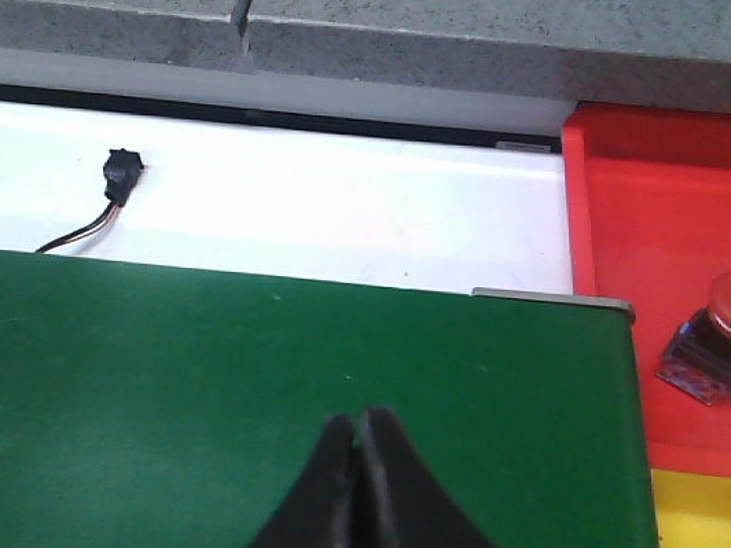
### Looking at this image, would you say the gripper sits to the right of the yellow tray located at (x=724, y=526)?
nope

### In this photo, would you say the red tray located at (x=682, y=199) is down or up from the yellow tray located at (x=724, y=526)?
up

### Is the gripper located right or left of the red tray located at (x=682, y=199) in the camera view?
left

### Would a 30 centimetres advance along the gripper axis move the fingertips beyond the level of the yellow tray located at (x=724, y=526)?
yep

